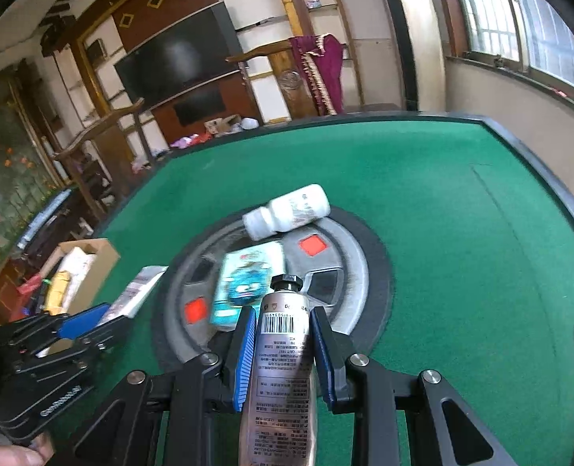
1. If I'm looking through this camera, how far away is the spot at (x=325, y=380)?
7.0 centimetres, roughly.
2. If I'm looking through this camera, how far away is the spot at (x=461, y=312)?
14.0 centimetres, roughly.
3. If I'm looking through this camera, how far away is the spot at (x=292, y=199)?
23.4 centimetres, roughly.
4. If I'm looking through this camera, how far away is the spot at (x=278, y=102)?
193.0 centimetres, roughly.
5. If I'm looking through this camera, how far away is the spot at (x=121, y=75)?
159.7 centimetres, roughly.
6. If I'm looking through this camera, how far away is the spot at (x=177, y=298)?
22.3 centimetres, roughly.
